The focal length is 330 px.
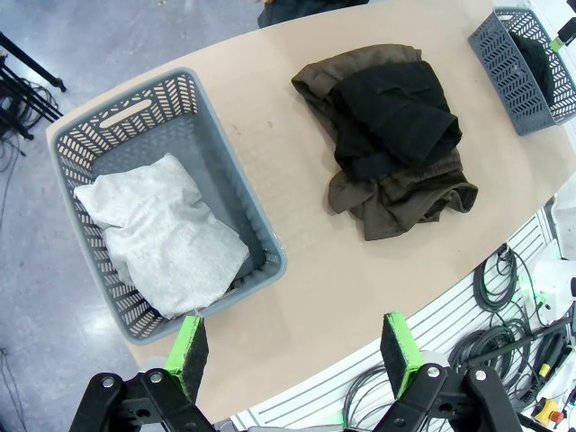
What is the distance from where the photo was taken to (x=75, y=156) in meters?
0.406

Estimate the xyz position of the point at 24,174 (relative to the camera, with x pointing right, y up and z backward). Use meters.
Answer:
(-1.287, 0.216, -1.220)

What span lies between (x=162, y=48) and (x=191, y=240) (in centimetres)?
142.9

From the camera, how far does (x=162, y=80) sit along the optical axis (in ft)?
1.270

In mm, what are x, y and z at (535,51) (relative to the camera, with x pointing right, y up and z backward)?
(564, 376, -507)

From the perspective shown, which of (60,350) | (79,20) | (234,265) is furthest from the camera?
(79,20)

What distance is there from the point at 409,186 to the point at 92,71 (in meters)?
1.599

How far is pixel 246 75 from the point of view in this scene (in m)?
0.530

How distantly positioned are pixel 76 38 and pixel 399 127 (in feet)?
5.926

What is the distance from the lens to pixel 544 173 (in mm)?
634

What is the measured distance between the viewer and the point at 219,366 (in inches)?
18.81

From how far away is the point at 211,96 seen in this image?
0.517m

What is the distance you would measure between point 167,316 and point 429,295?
445mm

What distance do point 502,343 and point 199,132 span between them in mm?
901

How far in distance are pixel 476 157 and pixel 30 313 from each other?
1832mm

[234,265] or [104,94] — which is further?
[104,94]

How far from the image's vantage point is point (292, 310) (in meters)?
0.505

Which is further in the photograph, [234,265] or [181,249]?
[234,265]

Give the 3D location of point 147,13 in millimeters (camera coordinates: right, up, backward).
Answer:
(-754, 1104, -1403)

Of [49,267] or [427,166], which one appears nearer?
[427,166]

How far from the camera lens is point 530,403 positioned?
0.671 metres

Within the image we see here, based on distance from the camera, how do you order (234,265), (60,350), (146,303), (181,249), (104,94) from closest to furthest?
(181,249)
(234,265)
(146,303)
(104,94)
(60,350)

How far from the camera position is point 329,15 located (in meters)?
0.572
